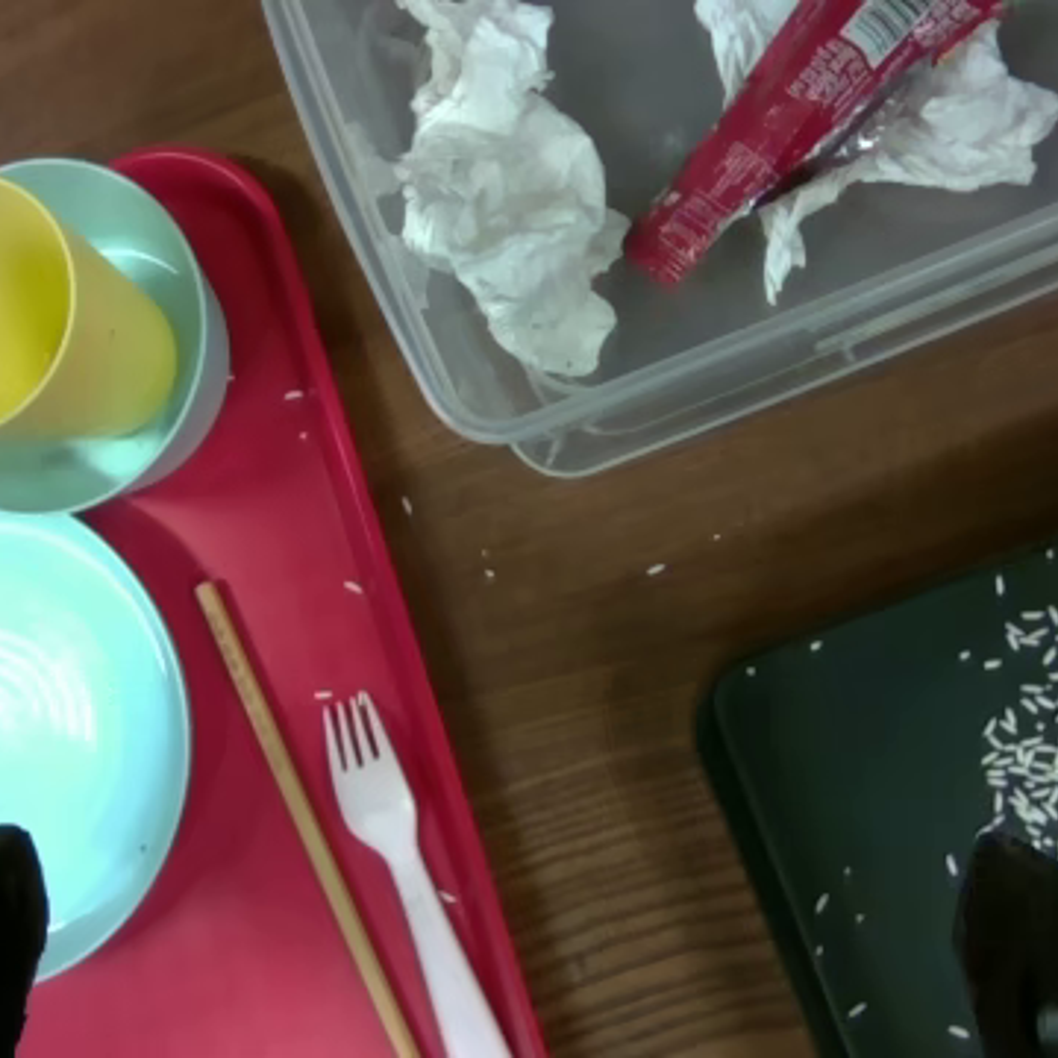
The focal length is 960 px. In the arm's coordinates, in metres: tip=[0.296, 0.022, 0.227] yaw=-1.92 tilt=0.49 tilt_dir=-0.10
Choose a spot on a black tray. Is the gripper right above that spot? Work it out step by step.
Black tray: at (839, 721)
Going straight down, the gripper lands at: (590, 662)
Offset right in the picture ≈ 0.082 m
Offset up in the picture ≈ -0.017 m
Picture right, in the arm's axes = (cos(yaw), sin(yaw)) = (cos(-1.92), sin(-1.92)) = (-0.342, -0.940)
Picture up, in the arm's axes = (-sin(yaw), cos(yaw)) = (0.940, -0.342)
Move = offset right * picture right + offset up * picture up = 0.082 * (-0.342, -0.940) + (-0.017) * (0.940, -0.342) = (-0.044, -0.071) m
Target = tip + move = (0.296, 0.022) + (-0.044, -0.071) = (0.252, -0.049) m
Distance to move = sqrt((-0.044)^2 + (-0.071)^2) = 0.084 m
Lined up (within 0.02 m)? 0.084 >= 0.02, so no
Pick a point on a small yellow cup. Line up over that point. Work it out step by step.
Small yellow cup: at (10, 339)
Going straight down, the gripper lands at: (590, 662)
Offset right in the picture ≈ -0.190 m
Offset up in the picture ≈ 0.106 m
Picture right, in the arm's axes = (cos(yaw), sin(yaw)) = (cos(-1.92), sin(-1.92)) = (-0.342, -0.940)
Picture up, in the arm's axes = (-sin(yaw), cos(yaw)) = (0.940, -0.342)
Move = offset right * picture right + offset up * picture up = -0.190 * (-0.342, -0.940) + 0.106 * (0.940, -0.342) = (0.165, 0.142) m
Target = tip + move = (0.296, 0.022) + (0.165, 0.142) = (0.461, 0.164) m
Distance to move = sqrt(0.165^2 + 0.142^2) = 0.218 m
Lined up to begin with (within 0.02 m)? 0.218 >= 0.02, so no
